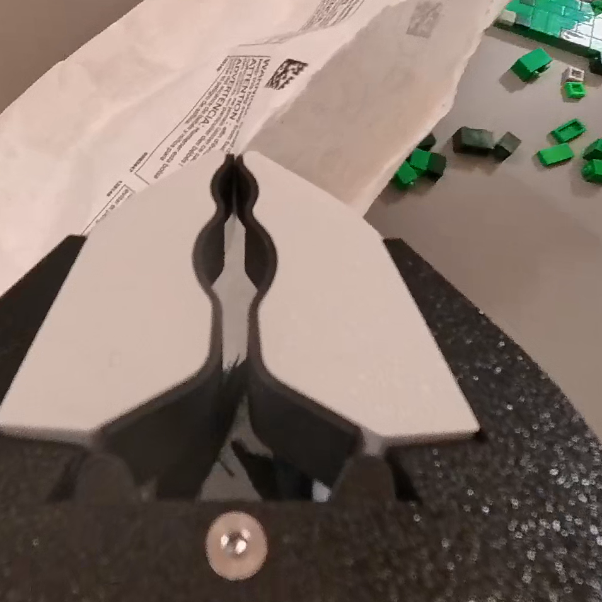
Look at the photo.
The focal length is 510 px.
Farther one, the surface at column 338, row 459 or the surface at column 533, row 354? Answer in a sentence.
That's the surface at column 533, row 354.
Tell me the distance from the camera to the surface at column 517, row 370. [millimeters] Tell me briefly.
Close to 80 mm.
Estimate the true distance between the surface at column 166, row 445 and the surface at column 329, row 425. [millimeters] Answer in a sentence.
I'd say 23 mm.
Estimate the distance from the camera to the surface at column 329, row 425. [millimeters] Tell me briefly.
About 72 mm from the camera.
